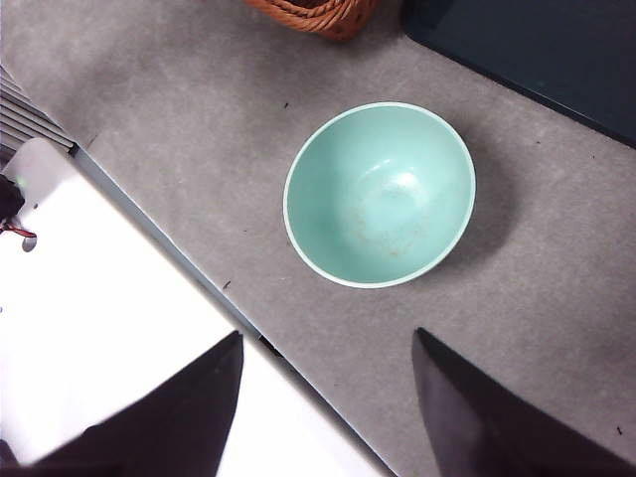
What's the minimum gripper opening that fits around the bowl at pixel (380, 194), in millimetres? 120
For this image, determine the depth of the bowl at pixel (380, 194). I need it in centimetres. 33.0
